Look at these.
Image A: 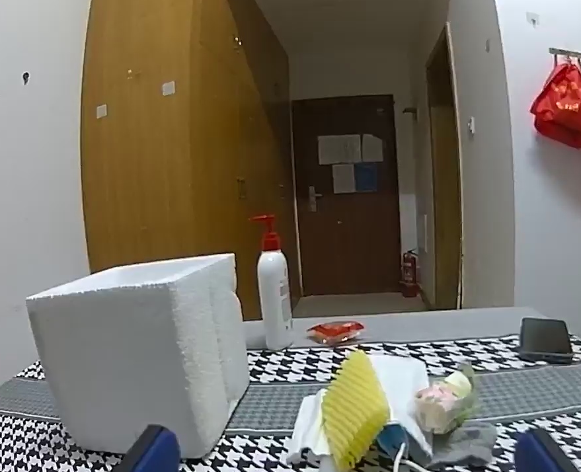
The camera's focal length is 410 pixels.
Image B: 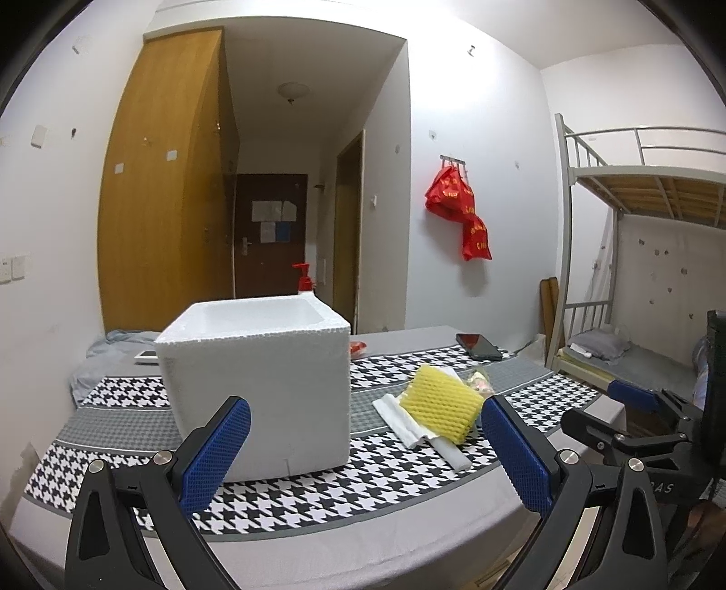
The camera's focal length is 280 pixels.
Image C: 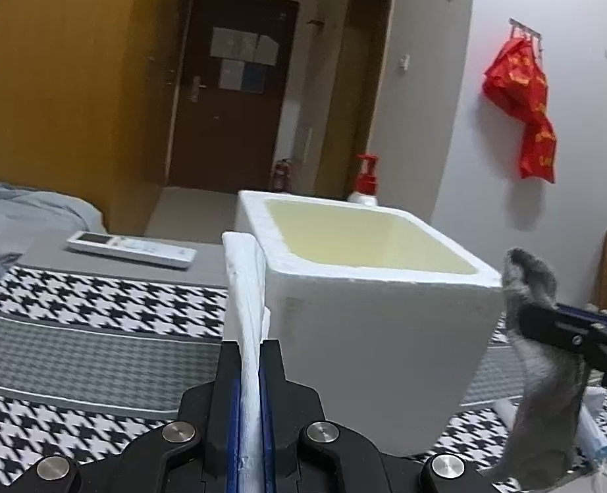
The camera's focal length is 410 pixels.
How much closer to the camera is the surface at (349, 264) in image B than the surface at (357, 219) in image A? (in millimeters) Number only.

1101

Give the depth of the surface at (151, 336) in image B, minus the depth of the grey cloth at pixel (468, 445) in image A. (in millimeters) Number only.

911

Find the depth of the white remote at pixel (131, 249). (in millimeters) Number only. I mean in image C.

546

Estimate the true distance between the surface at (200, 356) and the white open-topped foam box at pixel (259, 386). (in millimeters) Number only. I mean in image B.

56

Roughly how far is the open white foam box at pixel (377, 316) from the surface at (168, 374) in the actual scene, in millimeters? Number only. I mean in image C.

214

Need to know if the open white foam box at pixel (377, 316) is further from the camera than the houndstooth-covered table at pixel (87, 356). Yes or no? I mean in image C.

No

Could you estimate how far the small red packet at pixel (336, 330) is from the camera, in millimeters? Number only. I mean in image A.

595

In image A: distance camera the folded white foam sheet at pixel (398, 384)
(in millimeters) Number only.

338

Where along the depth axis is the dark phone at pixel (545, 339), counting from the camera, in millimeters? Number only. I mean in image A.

484

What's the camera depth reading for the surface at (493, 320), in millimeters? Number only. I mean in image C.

261

